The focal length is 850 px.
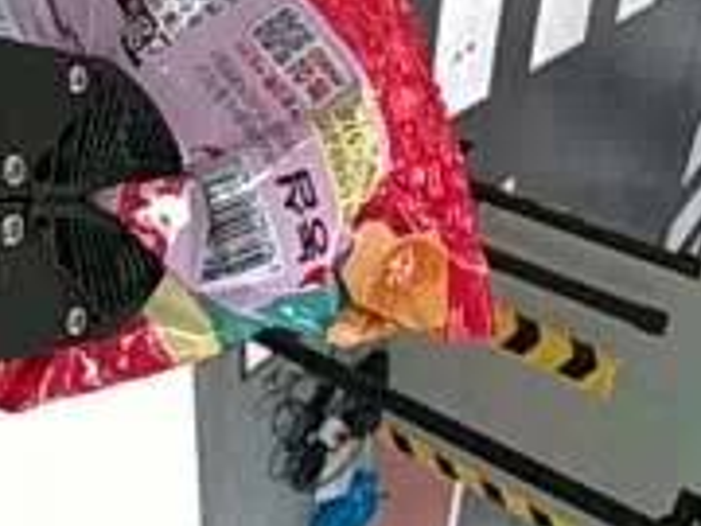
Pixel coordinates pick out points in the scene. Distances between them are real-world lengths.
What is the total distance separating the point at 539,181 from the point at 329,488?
1631 mm

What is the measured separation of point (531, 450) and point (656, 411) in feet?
1.533

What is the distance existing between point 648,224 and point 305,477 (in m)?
4.205

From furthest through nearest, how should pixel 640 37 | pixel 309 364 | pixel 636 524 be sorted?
pixel 640 37 > pixel 309 364 > pixel 636 524

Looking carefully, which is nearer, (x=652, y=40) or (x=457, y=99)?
(x=457, y=99)

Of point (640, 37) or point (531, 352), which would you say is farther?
point (640, 37)

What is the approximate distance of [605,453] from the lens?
2543mm

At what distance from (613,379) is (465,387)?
1.745ft

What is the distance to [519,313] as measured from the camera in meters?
2.661

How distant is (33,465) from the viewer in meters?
0.669

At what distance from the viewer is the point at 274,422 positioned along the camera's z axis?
8.259ft

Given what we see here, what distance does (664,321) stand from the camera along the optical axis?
7.416ft

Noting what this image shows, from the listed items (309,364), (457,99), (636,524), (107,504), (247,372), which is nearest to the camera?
(107,504)

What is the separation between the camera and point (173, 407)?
0.785 meters

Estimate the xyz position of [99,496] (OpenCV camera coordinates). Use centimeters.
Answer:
(-20.7, 19.5, 75.0)

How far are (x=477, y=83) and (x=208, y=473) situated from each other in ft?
4.848

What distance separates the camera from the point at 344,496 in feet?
9.858

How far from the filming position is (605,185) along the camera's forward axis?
4675mm

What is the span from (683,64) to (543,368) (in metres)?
3.452

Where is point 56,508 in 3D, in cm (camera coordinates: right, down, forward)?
(-22.8, 19.2, 71.0)

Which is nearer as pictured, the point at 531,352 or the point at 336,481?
the point at 531,352

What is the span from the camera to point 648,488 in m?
2.497

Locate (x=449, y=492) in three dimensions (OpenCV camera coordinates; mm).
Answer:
(506, 1138, 4260)
